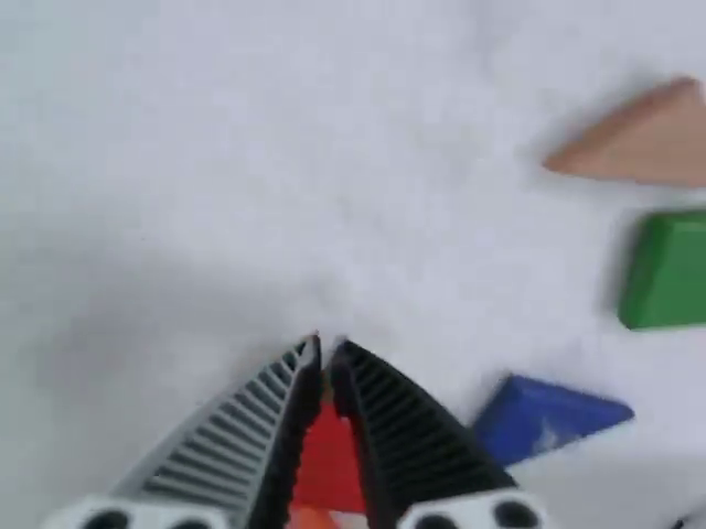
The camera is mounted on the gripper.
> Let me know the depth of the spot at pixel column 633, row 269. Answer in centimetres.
14 centimetres
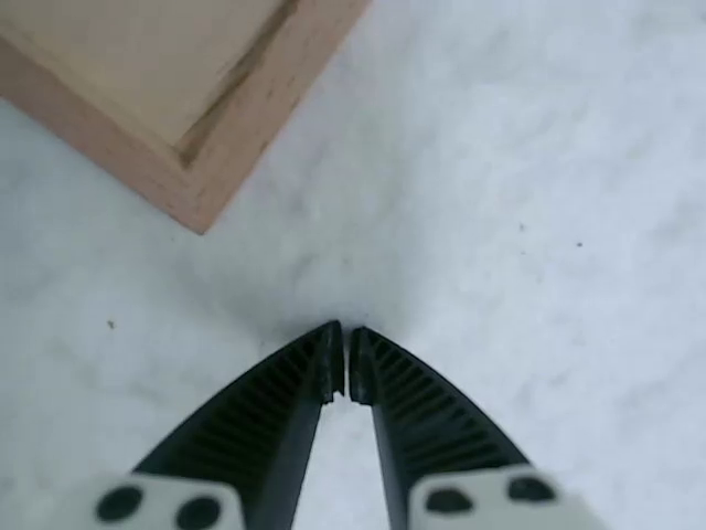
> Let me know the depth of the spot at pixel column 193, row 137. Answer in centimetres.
10 centimetres
